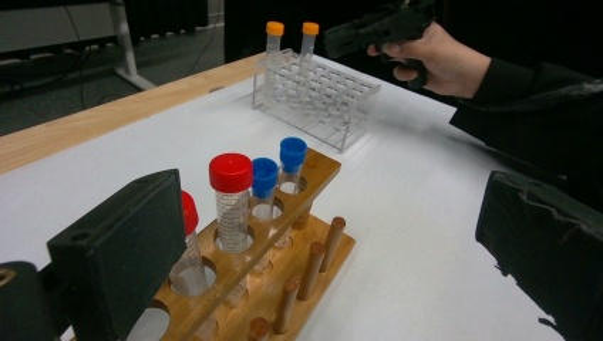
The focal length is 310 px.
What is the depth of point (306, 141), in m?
0.41
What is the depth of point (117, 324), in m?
0.06
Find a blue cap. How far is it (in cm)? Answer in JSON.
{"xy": [265, 166], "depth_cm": 16.6}
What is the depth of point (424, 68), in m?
0.41
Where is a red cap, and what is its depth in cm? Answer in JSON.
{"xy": [231, 166], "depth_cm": 14.6}
